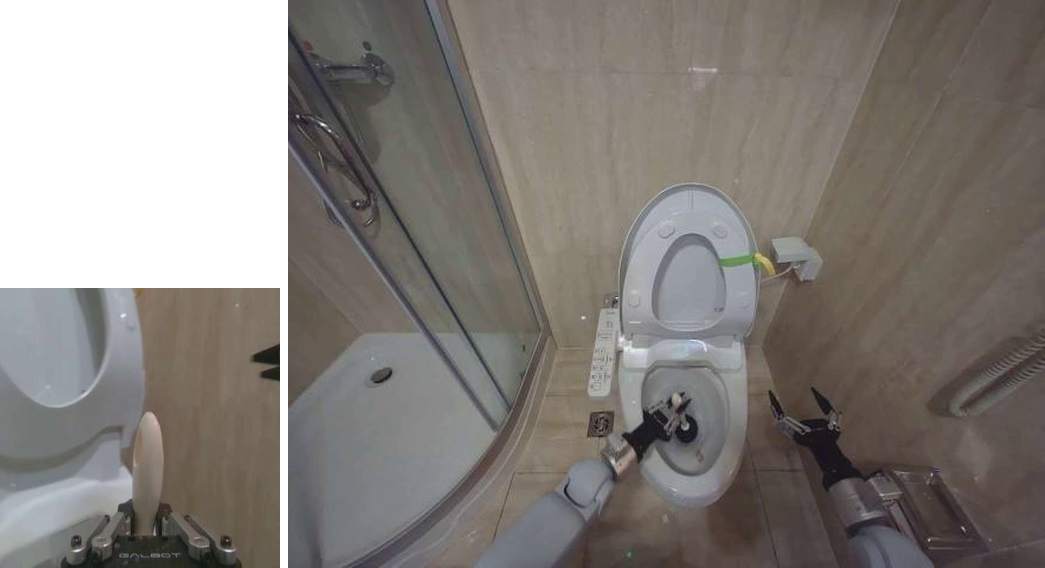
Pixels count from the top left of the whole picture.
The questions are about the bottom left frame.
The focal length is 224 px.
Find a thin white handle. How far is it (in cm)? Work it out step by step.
Location: (146, 472)
Edges: (132, 473), (163, 473)
Size in the image = 163 − 132 = 31 px
Physical size ≈ 2.4 cm
Depth = focal length × physical size / size in the image = 224 × 2.4 / 31 = 17.3 cm
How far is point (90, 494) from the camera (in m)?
0.421
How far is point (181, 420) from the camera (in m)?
0.758
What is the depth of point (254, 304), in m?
0.603
